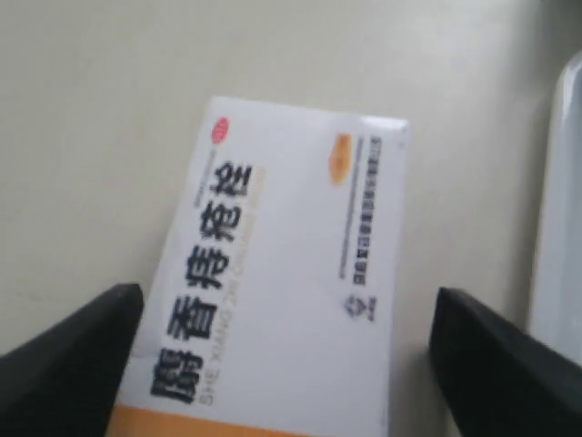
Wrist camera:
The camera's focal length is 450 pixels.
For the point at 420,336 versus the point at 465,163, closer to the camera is the point at 420,336.
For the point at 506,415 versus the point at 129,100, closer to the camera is the point at 506,415.
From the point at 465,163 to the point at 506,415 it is 8.5 cm.
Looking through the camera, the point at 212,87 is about 17.1 cm away.
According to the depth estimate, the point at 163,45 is 18.2 cm from the camera.
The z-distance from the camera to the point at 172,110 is 16.8 cm.
